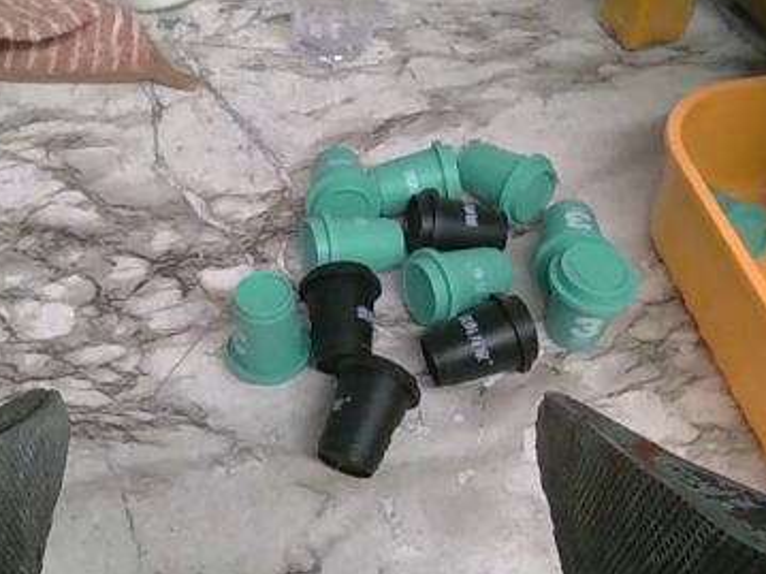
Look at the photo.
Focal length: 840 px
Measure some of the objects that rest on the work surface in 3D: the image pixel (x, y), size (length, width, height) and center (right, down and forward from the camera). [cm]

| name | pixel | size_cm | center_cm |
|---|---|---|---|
| black plastic cup | [374, 393] | [4.0, 3.1, 3.4] | [-0.7, 5.4, 32.8] |
| black plastic cup | [500, 333] | [4.4, 2.9, 3.3] | [3.8, 2.7, 35.4] |
| black plastic cup | [432, 220] | [4.8, 2.5, 3.1] | [3.3, -2.3, 39.7] |

